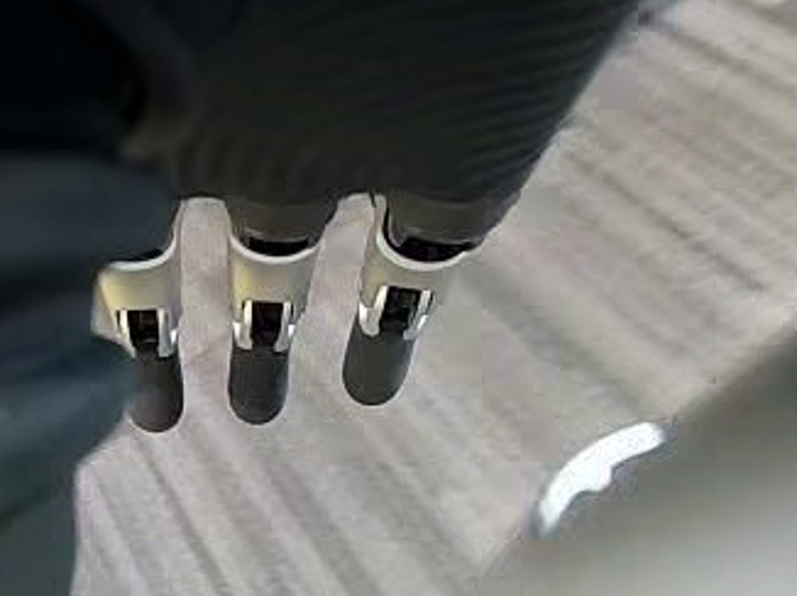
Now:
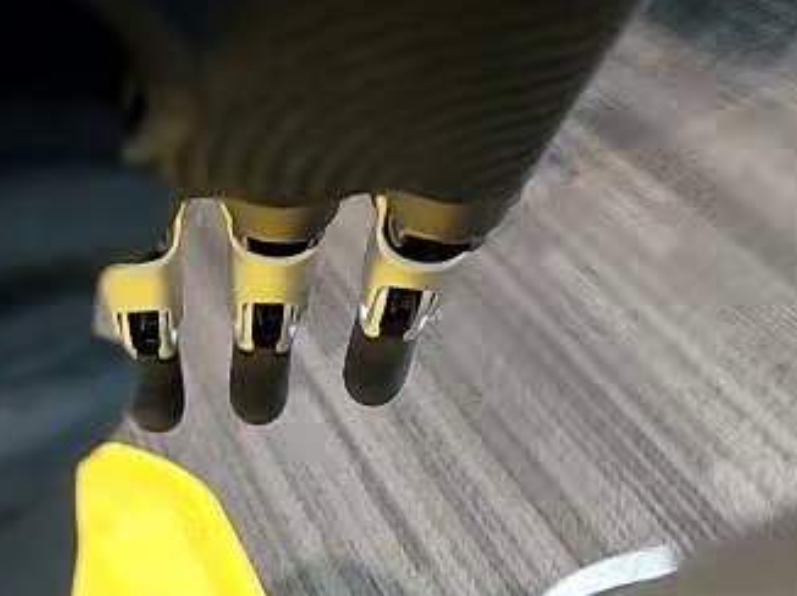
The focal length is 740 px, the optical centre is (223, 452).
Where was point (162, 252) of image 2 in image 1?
on the gripper
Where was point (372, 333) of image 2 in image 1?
on the gripper
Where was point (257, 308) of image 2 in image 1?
on the gripper
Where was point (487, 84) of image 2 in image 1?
on the gripper
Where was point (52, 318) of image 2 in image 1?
on the gripper
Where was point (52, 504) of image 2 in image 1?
on the gripper
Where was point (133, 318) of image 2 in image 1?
on the gripper
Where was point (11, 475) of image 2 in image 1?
on the gripper
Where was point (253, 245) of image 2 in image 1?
on the gripper
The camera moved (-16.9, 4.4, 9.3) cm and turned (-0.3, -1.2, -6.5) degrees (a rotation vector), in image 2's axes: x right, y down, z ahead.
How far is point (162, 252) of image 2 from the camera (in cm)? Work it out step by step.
In image 1: it moves with the camera, so can't triangulate
Depth by eye ≈ 12.2 cm
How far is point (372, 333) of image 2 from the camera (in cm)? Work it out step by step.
In image 1: it moves with the camera, so can't triangulate
Depth by eye ≈ 15.6 cm
